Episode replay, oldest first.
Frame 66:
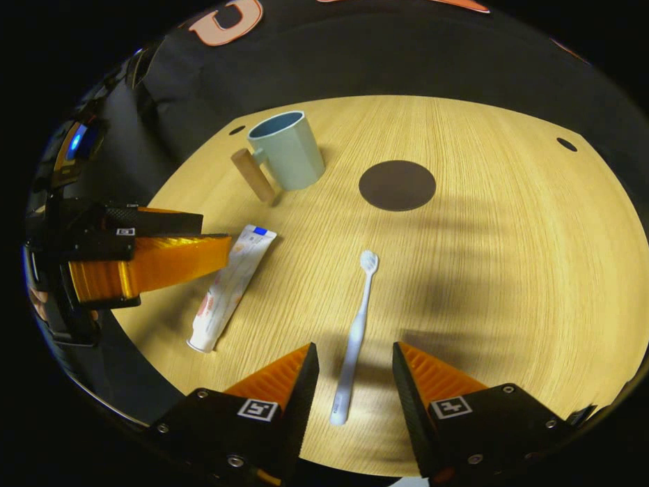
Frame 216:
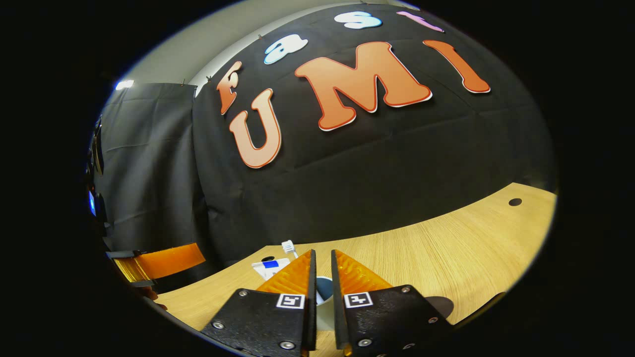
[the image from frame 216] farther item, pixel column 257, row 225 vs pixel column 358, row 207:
pixel column 257, row 225
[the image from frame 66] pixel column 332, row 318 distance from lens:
18.9 centimeters
